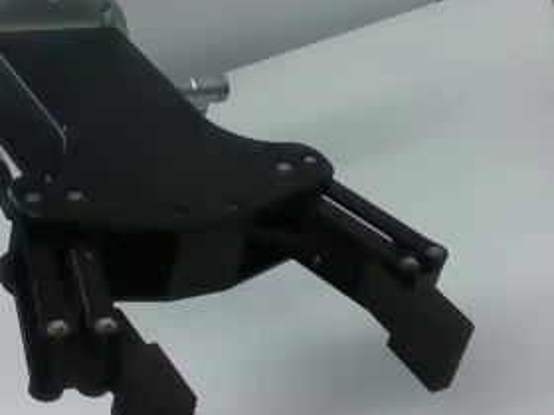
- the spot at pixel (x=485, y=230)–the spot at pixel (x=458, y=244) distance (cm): 1.4
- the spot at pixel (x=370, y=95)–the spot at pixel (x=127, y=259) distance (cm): 37.0
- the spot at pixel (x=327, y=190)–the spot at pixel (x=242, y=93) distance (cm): 37.7
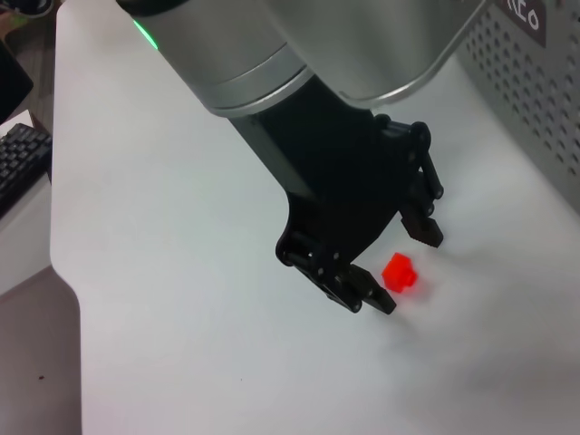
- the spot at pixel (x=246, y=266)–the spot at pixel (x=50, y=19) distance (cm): 239.6
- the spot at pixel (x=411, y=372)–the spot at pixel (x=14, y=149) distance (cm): 74.9
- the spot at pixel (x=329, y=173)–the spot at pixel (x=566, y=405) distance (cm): 15.2
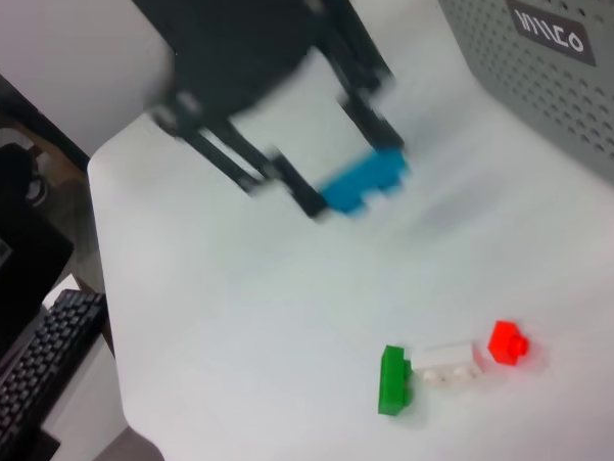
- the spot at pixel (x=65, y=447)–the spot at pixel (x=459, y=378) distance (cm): 59.1
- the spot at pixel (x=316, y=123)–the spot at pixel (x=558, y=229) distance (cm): 23.6
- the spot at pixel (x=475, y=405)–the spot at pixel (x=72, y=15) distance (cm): 58.0
